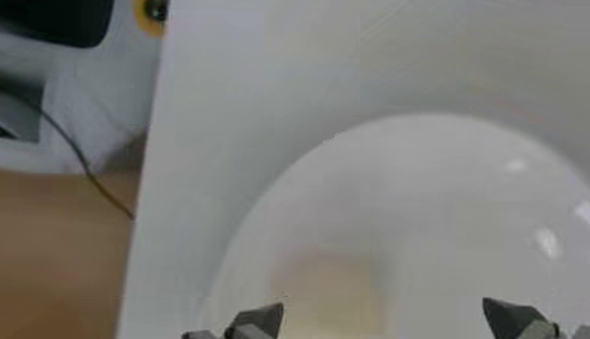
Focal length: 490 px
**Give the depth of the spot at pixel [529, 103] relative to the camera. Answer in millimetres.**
358 mm

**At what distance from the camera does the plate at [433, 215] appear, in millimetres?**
347 mm

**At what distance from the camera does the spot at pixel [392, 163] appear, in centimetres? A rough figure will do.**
34 cm

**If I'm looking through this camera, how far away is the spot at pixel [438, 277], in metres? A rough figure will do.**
0.35 m

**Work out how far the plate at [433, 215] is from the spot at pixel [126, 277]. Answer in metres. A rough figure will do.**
0.22 m

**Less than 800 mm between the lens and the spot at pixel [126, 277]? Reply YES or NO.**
YES

